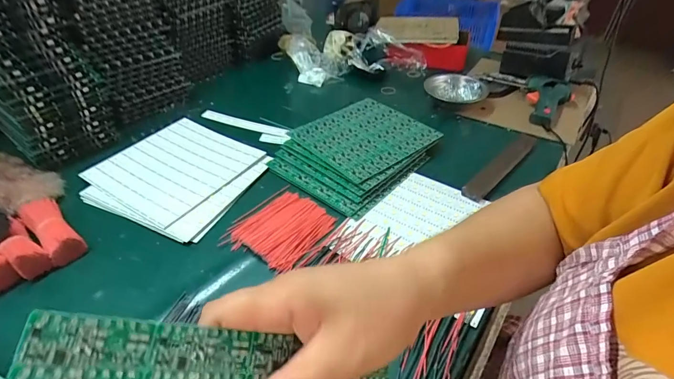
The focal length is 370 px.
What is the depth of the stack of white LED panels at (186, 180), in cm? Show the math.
Edge pixels: (79, 195), (269, 160)
Actual span ≈ 31.5 cm
Span in pixels = sqrt((269 - 79)^2 + (195 - 160)^2) = 193 px
Distance from the camera = focal length * actual span / span in pixels = 370 * 31.5 / 193 = 60.4 cm
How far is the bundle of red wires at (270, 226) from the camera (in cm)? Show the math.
Edge pixels: (219, 244), (335, 218)
Actual span ≈ 16.7 cm
Span in pixels = sqrt((335 - 219)^2 + (244 - 218)^2) = 119 px
Distance from the camera = focal length * actual span / span in pixels = 370 * 16.7 / 119 = 51.9 cm
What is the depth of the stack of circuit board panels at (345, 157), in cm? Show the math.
Edge pixels: (268, 166), (442, 134)
Actual span ≈ 30.6 cm
Span in pixels = sqrt((442 - 268)^2 + (166 - 134)^2) = 177 px
Distance from the camera = focal length * actual span / span in pixels = 370 * 30.6 / 177 = 64.0 cm
